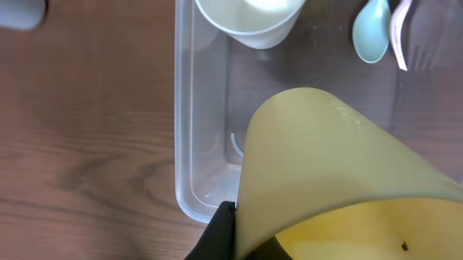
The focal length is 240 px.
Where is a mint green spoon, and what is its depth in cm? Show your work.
Location: (370, 31)
Endpoints: (352, 30), (388, 32)
Span in pixels = sqrt((388 - 352)^2 + (32 - 30)^2) = 36 px
Actual span: about 3.2 cm
Depth = focal length * actual span / span in pixels = 240 * 3.2 / 36 = 21.3 cm
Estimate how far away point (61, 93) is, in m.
0.279
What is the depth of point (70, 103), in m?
0.279
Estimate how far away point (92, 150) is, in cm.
28.0
